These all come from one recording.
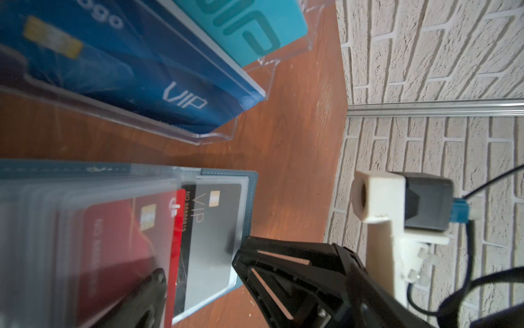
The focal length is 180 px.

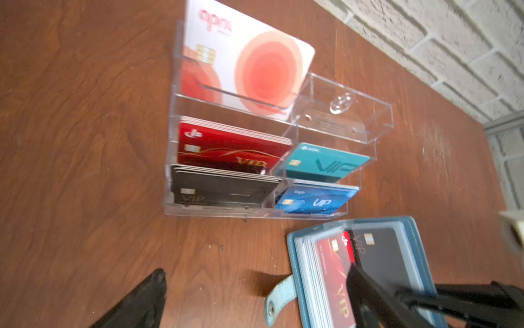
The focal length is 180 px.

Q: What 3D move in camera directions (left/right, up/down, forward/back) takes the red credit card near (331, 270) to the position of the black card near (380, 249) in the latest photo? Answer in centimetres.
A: 4.9 cm to the right, 2.3 cm up, 0.5 cm back.
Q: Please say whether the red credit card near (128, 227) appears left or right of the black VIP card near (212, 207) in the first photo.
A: Left.
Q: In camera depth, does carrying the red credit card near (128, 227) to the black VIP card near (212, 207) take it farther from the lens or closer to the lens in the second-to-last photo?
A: Farther.
